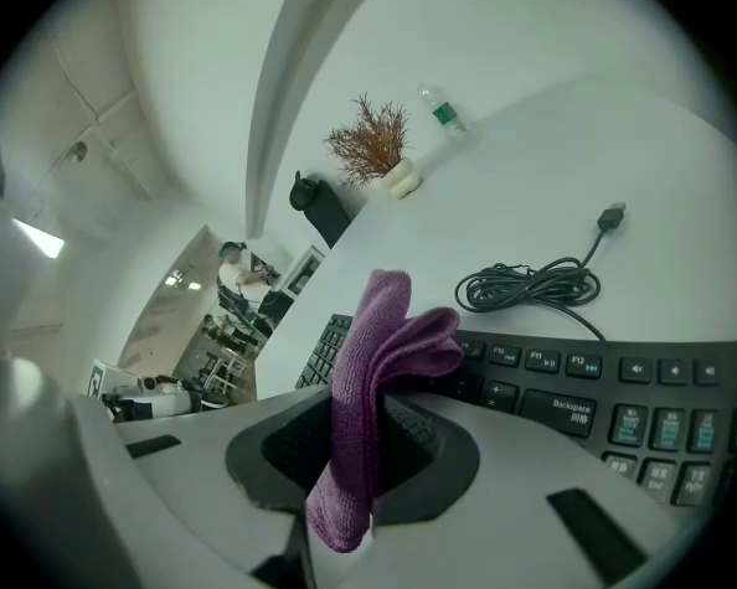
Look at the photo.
**Question:** Which is farther from the spot the photo was taken from, the surface at (212, 149) or the surface at (468, 337)?
(A) the surface at (212, 149)
(B) the surface at (468, 337)
**Answer:** (A) the surface at (212, 149)

**Question:** For my depth test, please say which of the surface at (477, 404) and the surface at (444, 212) is the farther object.
(A) the surface at (477, 404)
(B) the surface at (444, 212)
**Answer:** (B) the surface at (444, 212)

**Question:** For this photo, is the surface at (292, 215) or the surface at (407, 413) closer to the camera?
(A) the surface at (292, 215)
(B) the surface at (407, 413)
**Answer:** (B) the surface at (407, 413)

